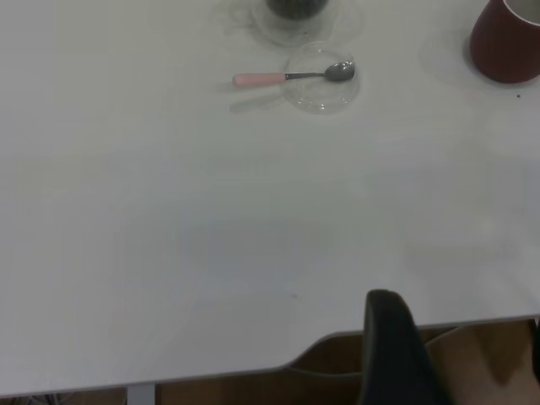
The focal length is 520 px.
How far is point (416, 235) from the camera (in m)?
0.502
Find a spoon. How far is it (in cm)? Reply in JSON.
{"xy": [340, 72], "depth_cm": 57.5}
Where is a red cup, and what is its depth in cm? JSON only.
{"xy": [504, 38], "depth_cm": 52.5}
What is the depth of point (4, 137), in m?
0.534
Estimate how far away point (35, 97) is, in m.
0.556
